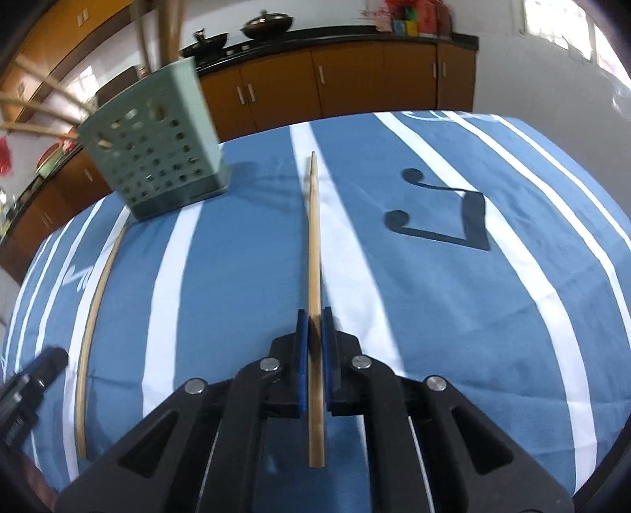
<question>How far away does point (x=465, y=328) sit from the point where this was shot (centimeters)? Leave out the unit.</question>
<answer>11.0</answer>
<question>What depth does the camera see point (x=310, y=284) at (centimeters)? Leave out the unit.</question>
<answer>13.9</answer>
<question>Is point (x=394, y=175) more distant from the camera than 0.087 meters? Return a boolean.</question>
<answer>True</answer>
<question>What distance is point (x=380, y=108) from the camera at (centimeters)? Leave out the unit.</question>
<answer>121.6</answer>
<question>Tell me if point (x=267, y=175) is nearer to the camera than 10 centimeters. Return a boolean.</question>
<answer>False</answer>
